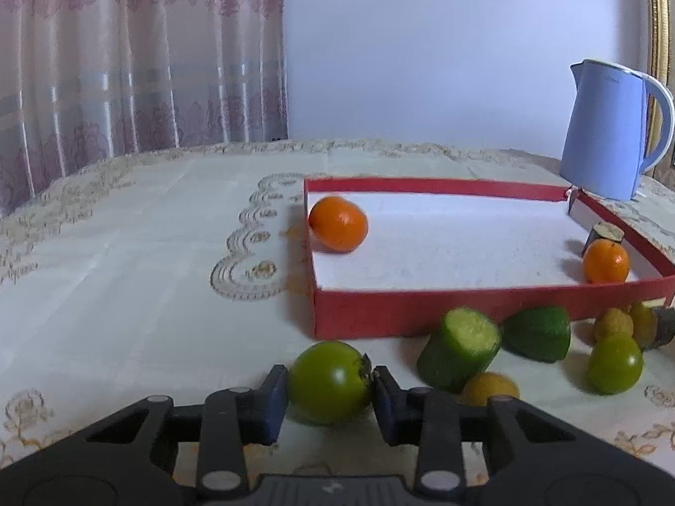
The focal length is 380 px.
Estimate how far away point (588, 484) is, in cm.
4.9
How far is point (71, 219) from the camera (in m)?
0.358
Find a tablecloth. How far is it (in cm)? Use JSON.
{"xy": [117, 266], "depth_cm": 26.9}
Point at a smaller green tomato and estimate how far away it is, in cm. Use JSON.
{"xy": [614, 364], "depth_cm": 15.3}
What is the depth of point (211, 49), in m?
0.930
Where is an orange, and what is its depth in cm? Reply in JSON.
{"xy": [338, 223], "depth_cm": 26.1}
